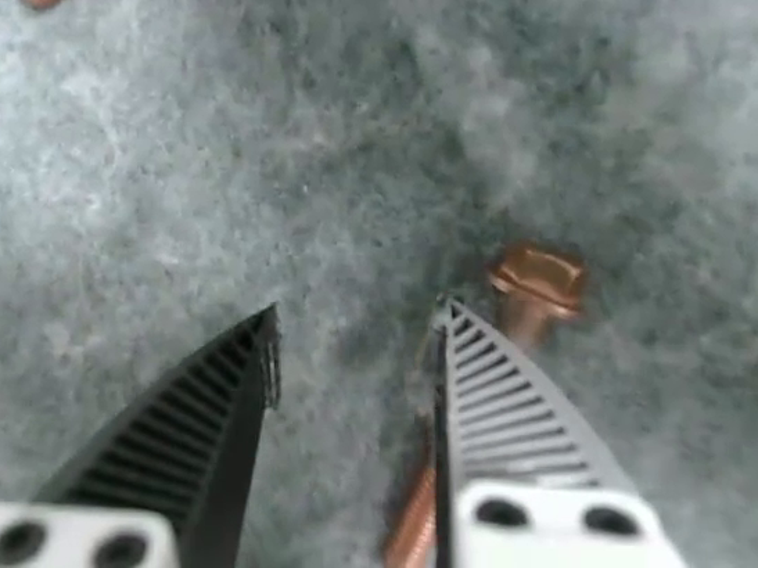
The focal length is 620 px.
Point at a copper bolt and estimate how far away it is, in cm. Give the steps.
Position in the image: (541, 280)
Endpoints: (505, 294), (582, 294)
Span in the image = 582 - 505 = 77 px
True span ≈ 1.4 cm
Distance from the camera = focal length × true span / span in the image = 620 × 1.4 / 77 = 11.3 cm
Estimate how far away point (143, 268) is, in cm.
14.6
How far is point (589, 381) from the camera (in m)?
0.122
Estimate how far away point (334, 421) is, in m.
0.135
